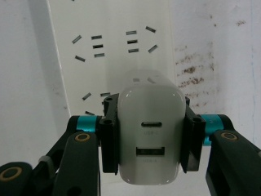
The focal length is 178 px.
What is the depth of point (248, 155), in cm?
6.0
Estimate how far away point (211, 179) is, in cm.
7.1
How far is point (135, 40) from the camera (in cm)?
12.8
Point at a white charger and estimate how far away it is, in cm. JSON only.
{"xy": [150, 139], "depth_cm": 8.3}
